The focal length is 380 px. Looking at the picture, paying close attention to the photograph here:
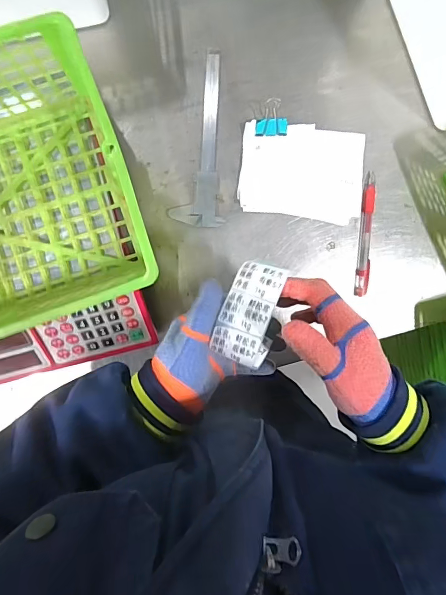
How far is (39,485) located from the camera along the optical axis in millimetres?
264

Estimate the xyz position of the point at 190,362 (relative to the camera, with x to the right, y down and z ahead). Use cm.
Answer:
(-2.6, 5.0, 29.8)

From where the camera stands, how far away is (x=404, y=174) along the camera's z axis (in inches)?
19.65

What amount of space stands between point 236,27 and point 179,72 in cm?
9.0

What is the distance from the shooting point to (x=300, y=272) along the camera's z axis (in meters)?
0.503

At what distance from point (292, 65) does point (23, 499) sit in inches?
21.12

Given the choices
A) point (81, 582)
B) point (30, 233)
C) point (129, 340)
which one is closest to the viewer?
point (81, 582)

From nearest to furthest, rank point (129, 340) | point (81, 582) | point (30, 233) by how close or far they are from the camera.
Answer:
point (81, 582)
point (30, 233)
point (129, 340)

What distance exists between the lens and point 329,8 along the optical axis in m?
0.479

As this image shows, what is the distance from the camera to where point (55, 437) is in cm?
28.0

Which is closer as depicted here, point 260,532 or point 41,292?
point 260,532

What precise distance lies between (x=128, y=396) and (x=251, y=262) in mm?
149

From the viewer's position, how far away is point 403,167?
0.499 meters

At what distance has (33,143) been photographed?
1.225 ft

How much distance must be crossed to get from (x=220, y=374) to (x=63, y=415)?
137mm

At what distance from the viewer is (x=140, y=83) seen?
480 mm

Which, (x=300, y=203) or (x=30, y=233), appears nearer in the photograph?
(x=30, y=233)

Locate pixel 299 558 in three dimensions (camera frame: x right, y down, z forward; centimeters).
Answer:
(3.6, 12.3, 18.3)

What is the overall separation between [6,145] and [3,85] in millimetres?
65

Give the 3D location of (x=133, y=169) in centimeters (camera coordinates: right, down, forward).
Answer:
(-11.6, -16.6, 48.4)

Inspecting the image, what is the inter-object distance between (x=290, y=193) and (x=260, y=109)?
11.4 cm

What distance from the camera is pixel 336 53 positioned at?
485 mm
